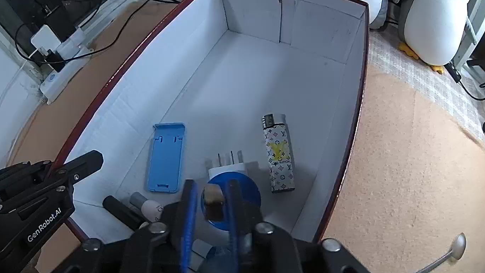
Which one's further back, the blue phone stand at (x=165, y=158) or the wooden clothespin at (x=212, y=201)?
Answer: the blue phone stand
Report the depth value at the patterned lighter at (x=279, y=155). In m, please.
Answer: around 0.20 m
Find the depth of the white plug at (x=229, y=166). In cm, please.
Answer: around 20 cm
